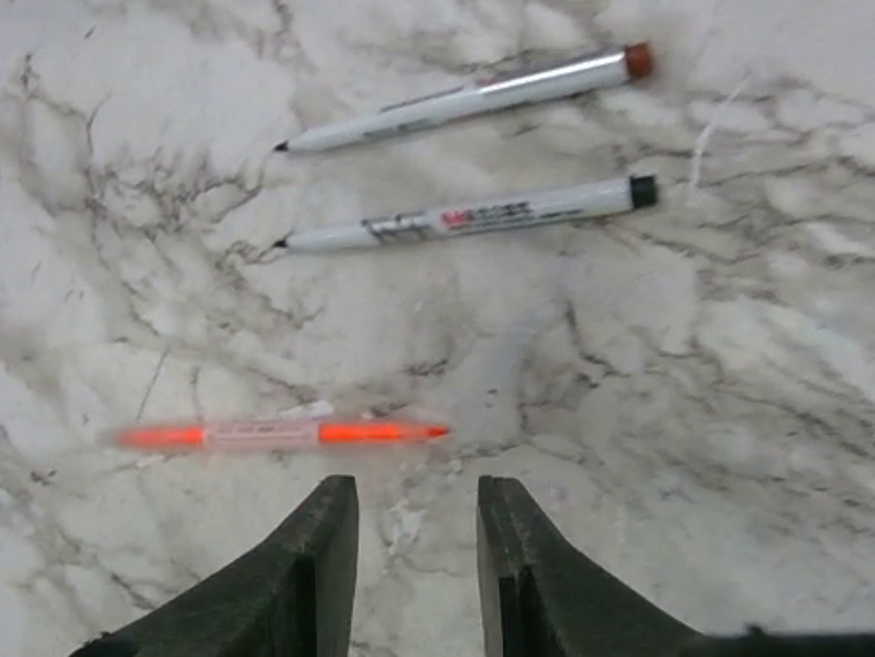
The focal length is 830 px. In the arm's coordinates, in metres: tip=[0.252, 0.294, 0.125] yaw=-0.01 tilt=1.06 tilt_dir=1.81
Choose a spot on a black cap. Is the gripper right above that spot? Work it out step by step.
Black cap: at (644, 185)
Going straight down, the gripper lands at: (576, 496)
Error right in the image ≈ 0.026 m
Error up in the image ≈ 0.090 m
Image right, in the arm's axes = (cos(yaw), sin(yaw)) = (cos(-0.01), sin(-0.01)) = (1.000, -0.010)
Image up, in the arm's axes = (-sin(yaw), cos(yaw)) = (0.010, 1.000)
Move = error right × image right + error up × image up = 0.026 × (1.000, -0.010) + 0.090 × (0.010, 1.000) = (0.027, 0.090) m
Target = tip + move = (0.252, 0.294) + (0.027, 0.090) = (0.279, 0.384) m
Distance to move = √(0.027² + 0.090²) = 0.094 m
Lined up (within 0.02 m)? 0.094 ≥ 0.02, so no
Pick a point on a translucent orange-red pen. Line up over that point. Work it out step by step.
Translucent orange-red pen: at (259, 433)
Going straight down, the gripper lands at: (576, 496)
Error right in the image ≈ -0.116 m
Error up in the image ≈ 0.024 m
Image right, in the arm's axes = (cos(yaw), sin(yaw)) = (cos(-0.01), sin(-0.01)) = (1.000, -0.010)
Image up, in the arm's axes = (-sin(yaw), cos(yaw)) = (0.010, 1.000)
Move = error right × image right + error up × image up = -0.116 × (1.000, -0.010) + 0.024 × (0.010, 1.000) = (-0.116, 0.025) m
Target = tip + move = (0.252, 0.294) + (-0.116, 0.025) = (0.136, 0.319) m
Distance to move = √((-0.116)² + 0.025²) = 0.119 m
Lined up before moving (within 0.02 m)? 0.119 ≥ 0.02, so no
